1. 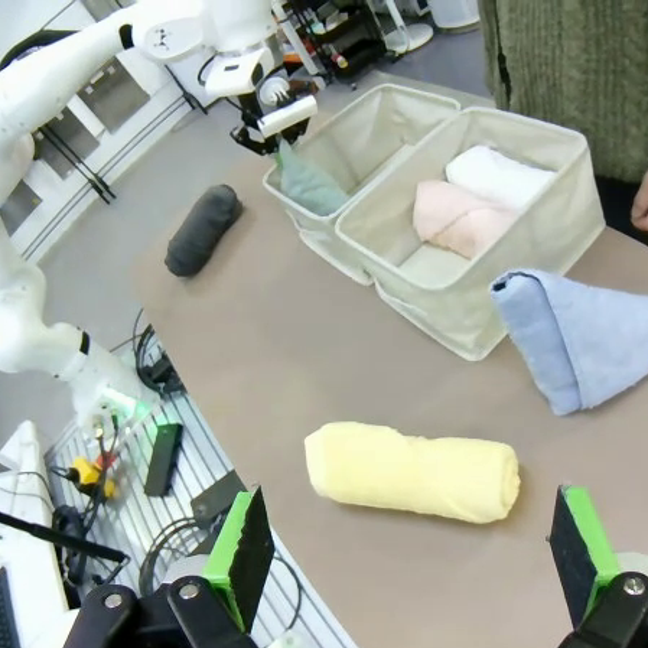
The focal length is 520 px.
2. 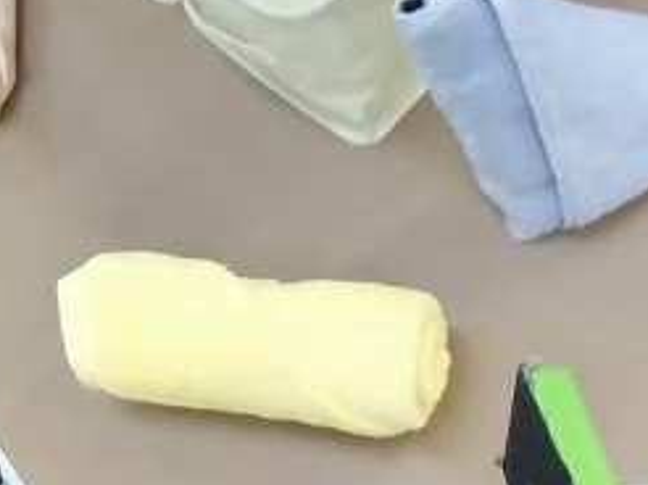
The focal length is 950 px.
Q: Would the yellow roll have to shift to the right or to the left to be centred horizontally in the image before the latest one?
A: left
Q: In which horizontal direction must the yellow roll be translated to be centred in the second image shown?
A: right
